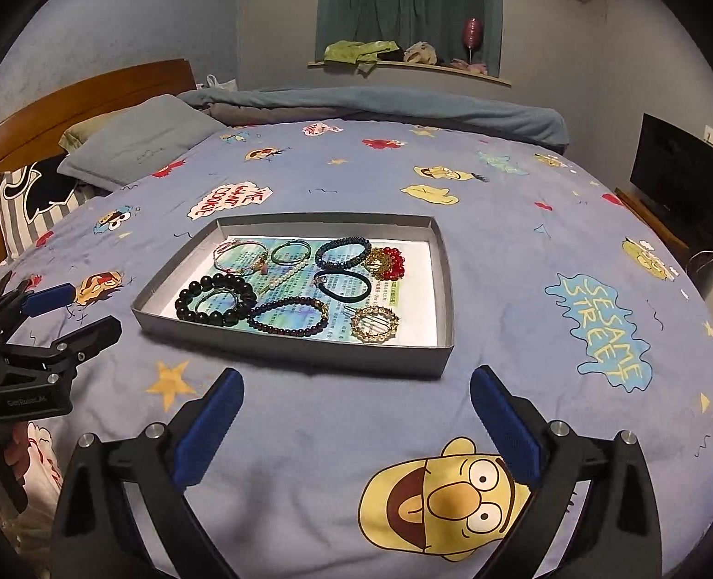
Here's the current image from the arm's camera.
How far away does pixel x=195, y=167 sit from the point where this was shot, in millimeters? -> It's about 646 mm away.
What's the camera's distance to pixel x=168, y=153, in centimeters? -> The depth is 73.5 cm.
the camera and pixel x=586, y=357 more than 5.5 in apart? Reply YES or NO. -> YES
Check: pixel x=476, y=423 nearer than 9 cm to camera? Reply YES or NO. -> NO
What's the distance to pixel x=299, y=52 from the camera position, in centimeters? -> The camera is 166.9 cm from pixel x=299, y=52.
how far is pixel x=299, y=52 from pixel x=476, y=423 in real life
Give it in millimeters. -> It comes to 2579 mm.
